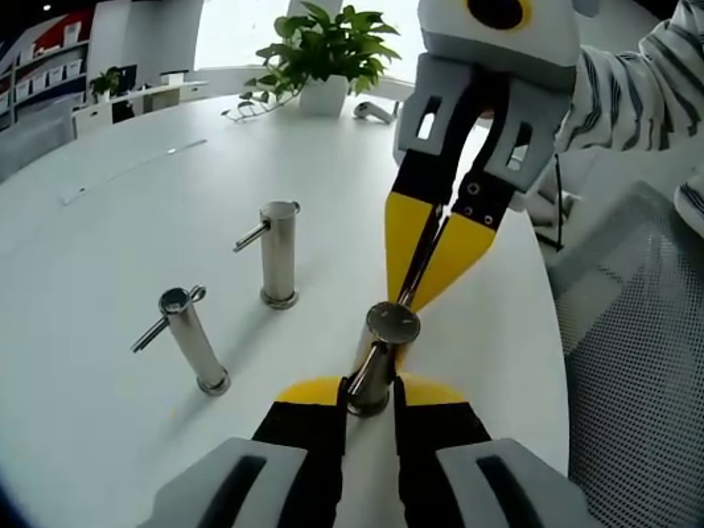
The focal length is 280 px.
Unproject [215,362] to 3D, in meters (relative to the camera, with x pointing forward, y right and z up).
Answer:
(0.115, -0.064, -0.046)

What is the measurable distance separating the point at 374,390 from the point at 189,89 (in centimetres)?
338.4

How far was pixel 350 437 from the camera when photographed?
11.5 centimetres

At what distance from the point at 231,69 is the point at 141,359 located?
3.72 metres

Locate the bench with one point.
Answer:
[82, 328]

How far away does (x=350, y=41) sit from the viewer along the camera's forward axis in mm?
569

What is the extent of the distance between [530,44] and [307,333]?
0.19 m

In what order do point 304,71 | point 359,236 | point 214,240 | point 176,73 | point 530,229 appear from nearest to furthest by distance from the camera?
point 214,240 < point 359,236 < point 530,229 < point 304,71 < point 176,73

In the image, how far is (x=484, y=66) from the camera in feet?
0.33

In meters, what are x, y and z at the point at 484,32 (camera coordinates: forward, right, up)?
(0.076, 0.054, 0.097)

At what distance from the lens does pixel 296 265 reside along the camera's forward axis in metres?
0.21

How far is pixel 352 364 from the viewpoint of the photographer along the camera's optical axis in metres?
0.15

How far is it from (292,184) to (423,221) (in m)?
0.24

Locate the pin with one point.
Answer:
(382, 353)

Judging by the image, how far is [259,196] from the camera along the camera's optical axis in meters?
0.29

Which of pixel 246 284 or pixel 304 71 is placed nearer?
pixel 246 284

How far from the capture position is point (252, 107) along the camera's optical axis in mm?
719

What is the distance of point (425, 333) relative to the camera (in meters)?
0.17

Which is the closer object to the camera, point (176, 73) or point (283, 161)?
point (283, 161)
